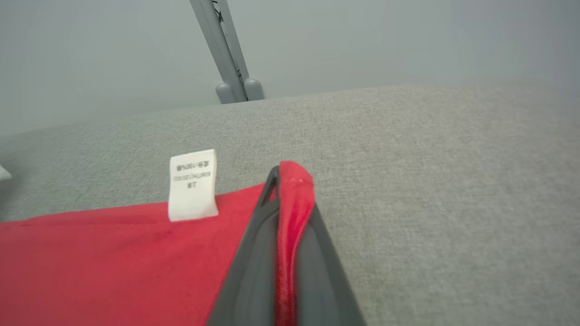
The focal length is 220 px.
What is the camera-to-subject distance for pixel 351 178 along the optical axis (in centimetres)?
14.7

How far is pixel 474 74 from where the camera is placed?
461 millimetres

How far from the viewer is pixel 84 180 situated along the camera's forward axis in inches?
7.13

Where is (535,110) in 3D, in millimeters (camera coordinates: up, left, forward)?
(41, -203, 172)

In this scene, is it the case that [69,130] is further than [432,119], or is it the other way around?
[69,130]

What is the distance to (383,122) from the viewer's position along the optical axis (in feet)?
0.599

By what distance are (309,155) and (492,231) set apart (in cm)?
11.5

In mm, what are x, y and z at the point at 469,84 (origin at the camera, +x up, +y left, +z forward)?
(74, -175, 210)

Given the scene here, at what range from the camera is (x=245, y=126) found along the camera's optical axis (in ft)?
0.669

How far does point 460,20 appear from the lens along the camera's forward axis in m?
0.391

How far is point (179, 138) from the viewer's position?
0.672 feet

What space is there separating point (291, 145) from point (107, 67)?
55.4 cm

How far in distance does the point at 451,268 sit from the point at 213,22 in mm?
509

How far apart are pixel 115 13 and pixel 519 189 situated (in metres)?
0.625

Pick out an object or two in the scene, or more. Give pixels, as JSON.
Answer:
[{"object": "small white label", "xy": [193, 185]}]

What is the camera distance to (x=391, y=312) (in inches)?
3.80

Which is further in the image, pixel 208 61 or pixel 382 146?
pixel 208 61

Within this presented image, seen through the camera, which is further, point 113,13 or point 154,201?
point 113,13
